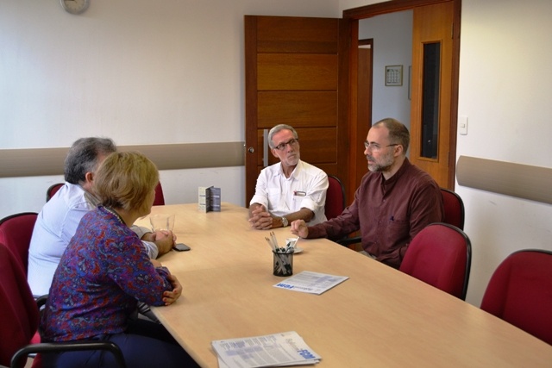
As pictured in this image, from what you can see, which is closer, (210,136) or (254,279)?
(254,279)

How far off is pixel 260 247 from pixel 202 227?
0.62m

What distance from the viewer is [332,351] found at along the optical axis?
194cm

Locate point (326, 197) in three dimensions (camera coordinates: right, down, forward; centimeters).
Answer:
(34, 9, 427)

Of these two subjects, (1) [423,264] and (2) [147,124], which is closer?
(1) [423,264]

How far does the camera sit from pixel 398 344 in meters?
1.98

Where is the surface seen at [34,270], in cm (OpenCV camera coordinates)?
(-114, 40, 302)

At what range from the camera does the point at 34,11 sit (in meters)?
5.32

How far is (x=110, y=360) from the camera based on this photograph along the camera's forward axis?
228 cm

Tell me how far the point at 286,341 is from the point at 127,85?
13.6 feet

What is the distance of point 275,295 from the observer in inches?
97.7

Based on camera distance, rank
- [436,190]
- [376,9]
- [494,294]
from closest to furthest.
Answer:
[494,294] < [436,190] < [376,9]

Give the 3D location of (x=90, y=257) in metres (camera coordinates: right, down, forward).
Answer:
(-0.65, 0.26, 2.27)

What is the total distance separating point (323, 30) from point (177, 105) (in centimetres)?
154

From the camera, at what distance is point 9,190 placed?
17.8ft

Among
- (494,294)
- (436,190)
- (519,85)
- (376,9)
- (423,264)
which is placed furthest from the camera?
(376,9)

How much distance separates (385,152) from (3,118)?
3414 mm

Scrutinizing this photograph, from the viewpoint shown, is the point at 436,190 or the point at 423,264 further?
the point at 436,190

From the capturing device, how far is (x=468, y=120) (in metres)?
4.69

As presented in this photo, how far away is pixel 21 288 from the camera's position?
2.54 meters

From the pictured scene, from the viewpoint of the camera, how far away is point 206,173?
606 centimetres

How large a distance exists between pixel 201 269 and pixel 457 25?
297cm

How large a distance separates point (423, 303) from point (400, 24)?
18.9 ft
